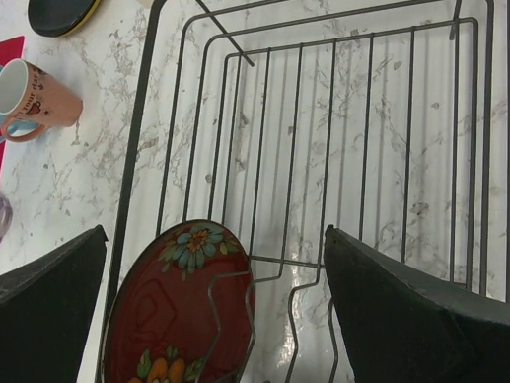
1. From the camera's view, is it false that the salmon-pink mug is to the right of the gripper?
yes
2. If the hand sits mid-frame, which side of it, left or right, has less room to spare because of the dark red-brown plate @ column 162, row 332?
left
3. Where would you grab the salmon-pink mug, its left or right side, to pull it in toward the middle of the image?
right
